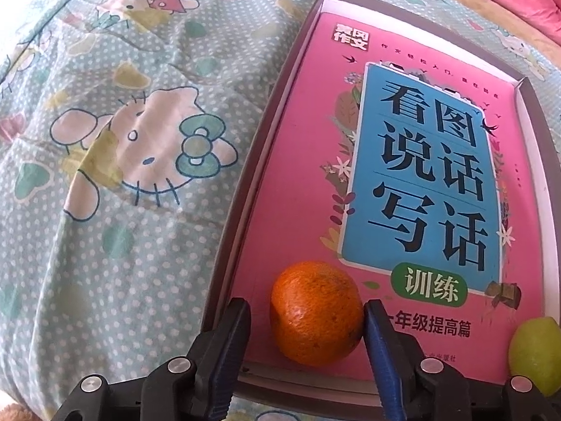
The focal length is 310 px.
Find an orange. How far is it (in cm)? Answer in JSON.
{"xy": [315, 311], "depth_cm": 10.3}
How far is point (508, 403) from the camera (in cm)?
5.7
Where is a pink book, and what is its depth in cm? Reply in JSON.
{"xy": [415, 186], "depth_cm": 18.1}
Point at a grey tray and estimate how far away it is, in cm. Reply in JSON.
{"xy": [260, 186], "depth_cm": 16.1}
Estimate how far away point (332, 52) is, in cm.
21.2
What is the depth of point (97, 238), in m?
0.13
